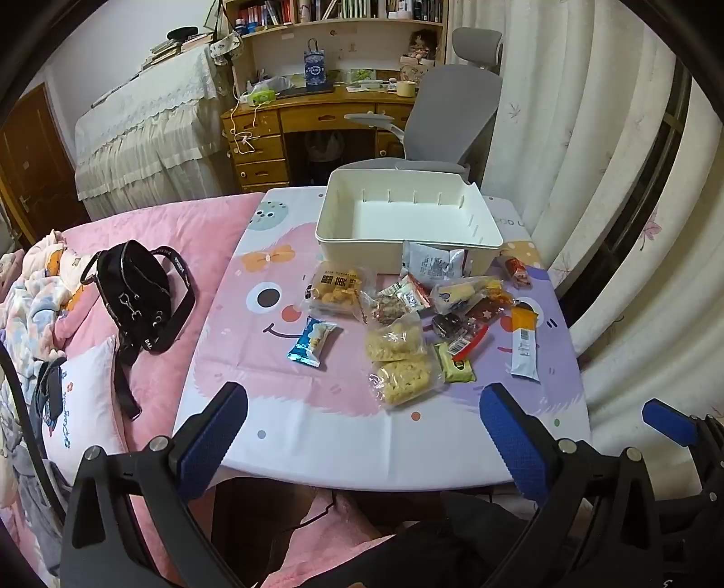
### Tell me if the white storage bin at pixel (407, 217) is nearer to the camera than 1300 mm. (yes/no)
yes

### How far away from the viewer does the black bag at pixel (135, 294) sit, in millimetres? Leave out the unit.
511

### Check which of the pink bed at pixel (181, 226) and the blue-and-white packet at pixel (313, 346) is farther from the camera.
pink bed

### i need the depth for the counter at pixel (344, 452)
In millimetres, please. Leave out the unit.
331

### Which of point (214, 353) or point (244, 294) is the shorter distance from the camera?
point (214, 353)

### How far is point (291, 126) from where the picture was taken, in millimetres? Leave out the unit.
1203

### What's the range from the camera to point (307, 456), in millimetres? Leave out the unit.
327

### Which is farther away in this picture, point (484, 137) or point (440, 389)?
point (484, 137)

